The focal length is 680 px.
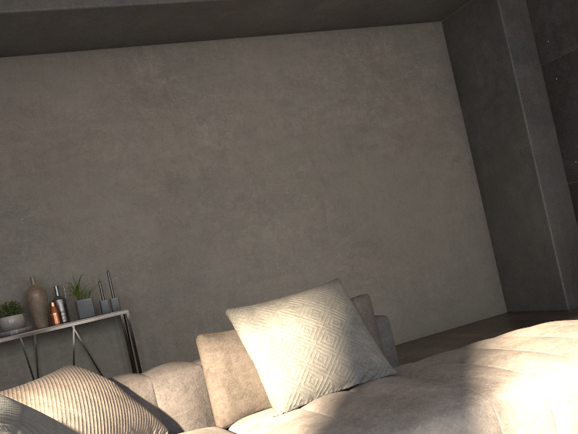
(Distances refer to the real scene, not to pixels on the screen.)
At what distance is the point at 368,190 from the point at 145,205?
1.93 m

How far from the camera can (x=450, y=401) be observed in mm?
2151

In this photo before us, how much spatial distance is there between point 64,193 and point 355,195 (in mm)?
2378

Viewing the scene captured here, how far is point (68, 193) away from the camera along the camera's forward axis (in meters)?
4.91

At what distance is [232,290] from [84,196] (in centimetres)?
132

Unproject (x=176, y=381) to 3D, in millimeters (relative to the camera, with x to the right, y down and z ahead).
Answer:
(-437, 638, 2609)

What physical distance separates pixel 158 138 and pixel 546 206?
3.19 m

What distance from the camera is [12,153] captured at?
481 centimetres

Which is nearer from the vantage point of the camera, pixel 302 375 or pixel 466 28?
pixel 302 375

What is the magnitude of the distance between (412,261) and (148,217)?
91.6 inches

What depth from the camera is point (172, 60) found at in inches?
211

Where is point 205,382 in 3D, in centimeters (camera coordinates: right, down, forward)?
(-33, 66, 265)

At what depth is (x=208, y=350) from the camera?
8.57ft

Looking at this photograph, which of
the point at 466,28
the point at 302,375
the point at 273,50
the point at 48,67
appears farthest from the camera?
the point at 466,28

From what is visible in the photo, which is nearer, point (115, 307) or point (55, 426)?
point (55, 426)

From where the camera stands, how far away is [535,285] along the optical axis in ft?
19.3

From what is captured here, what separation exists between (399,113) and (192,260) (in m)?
2.31

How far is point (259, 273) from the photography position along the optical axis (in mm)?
5382

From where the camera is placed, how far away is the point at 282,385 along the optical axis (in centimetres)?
246

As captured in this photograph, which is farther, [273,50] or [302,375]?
[273,50]

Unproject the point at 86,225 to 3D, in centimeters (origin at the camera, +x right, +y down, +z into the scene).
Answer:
(-147, 6, 493)

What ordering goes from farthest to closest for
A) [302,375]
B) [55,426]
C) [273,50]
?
[273,50] → [302,375] → [55,426]

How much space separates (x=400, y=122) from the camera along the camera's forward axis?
6.10 metres
